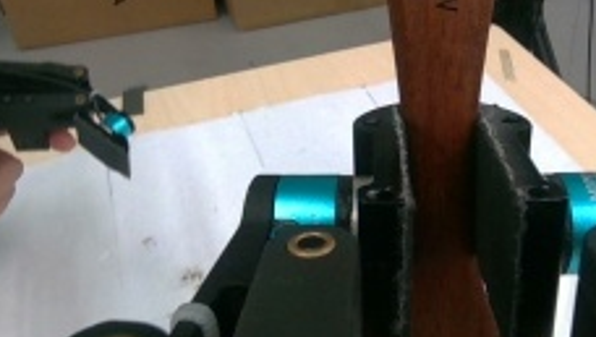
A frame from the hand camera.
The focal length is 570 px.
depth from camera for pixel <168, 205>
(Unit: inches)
Estimated at 18.6 inches.
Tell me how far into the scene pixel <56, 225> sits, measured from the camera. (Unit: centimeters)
It's roughly 46.5 centimeters from the lens.
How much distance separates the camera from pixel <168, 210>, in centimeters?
46.7 centimeters or so.
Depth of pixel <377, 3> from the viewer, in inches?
Around 78.9 inches.
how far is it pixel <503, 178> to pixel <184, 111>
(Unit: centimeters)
roughly 53.1 centimeters
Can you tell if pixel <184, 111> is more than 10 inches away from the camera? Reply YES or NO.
YES
